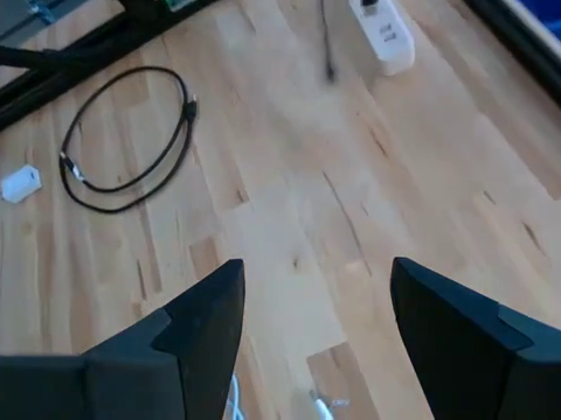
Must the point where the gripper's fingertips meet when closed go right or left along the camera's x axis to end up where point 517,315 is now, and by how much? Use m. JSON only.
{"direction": "right", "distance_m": 0.033}

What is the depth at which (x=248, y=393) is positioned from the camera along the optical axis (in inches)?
14.25

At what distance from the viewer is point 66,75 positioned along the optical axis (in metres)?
0.615

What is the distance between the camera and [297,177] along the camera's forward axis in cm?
42.6

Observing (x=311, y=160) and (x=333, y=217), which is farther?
(x=311, y=160)

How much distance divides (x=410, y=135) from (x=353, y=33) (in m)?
0.166

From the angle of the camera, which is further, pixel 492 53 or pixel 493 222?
pixel 492 53

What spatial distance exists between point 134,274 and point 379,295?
0.931ft

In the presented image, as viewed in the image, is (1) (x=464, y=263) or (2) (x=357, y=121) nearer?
(1) (x=464, y=263)

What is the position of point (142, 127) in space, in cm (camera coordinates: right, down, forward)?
(-19.5, -11.6, 53.7)

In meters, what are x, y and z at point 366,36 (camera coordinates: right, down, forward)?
(0.098, -0.198, 0.431)

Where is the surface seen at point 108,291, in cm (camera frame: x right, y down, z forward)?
(-20.8, 9.8, 45.9)

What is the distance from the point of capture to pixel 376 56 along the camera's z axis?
0.418m

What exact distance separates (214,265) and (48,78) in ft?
1.536

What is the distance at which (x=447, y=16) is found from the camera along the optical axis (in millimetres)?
434

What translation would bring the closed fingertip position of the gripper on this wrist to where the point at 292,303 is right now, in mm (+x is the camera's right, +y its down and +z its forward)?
(0, 75, 269)

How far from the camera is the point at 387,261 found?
0.361 metres

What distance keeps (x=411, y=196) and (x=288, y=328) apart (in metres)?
0.179

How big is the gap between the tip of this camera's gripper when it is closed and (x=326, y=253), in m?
0.279

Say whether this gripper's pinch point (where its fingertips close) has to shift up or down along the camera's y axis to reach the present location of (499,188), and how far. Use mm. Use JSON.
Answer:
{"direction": "up", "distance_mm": 39}

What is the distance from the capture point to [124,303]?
1.458 feet

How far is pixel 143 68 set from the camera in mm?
580

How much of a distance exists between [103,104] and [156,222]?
0.241 meters

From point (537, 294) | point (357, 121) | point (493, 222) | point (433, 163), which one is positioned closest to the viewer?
point (537, 294)

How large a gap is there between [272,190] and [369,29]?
214mm

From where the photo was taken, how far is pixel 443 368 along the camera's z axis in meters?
0.078

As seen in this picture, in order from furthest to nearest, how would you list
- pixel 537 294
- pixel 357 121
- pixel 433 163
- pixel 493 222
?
pixel 357 121
pixel 433 163
pixel 493 222
pixel 537 294
